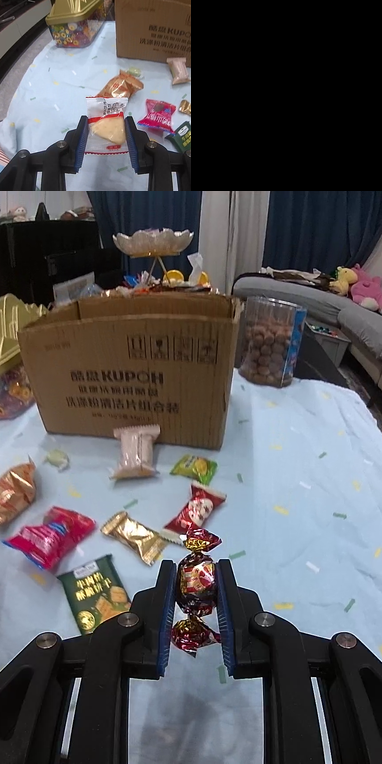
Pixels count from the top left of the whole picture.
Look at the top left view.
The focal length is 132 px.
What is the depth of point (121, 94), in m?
0.210
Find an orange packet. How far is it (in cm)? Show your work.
Pixel: (122, 87)
Endpoints: (110, 80), (127, 98)
Size in pixels = √((127 − 110)² + (98 − 80)²) = 25 px
True size ≈ 4.4 cm
Depth = focal length × true size / size in pixels = 132 × 4.4 / 25 = 23.2 cm
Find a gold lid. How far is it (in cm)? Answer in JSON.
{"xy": [75, 16], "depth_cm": 27.7}
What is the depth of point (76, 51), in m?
0.343
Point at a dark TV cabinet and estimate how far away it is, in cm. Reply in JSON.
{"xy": [9, 34], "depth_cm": 87.6}
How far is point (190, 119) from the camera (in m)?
0.196
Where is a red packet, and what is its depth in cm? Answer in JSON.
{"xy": [158, 117], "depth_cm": 17.7}
